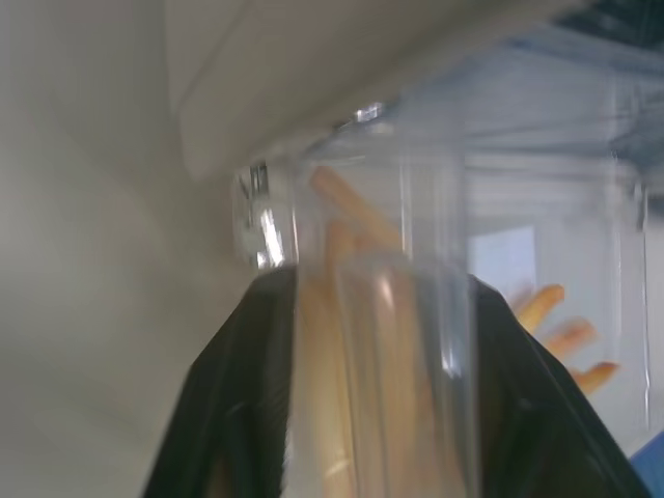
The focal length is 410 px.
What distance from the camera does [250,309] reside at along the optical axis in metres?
0.08

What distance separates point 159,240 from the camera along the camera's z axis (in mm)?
122

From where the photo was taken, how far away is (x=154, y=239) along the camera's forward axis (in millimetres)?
122

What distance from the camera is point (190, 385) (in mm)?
66

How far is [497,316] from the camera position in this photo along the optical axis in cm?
7.7

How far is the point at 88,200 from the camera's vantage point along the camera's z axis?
0.12 meters

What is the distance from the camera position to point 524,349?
0.07m

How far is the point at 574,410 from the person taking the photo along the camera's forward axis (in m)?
0.06

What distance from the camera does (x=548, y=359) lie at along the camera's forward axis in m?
0.07
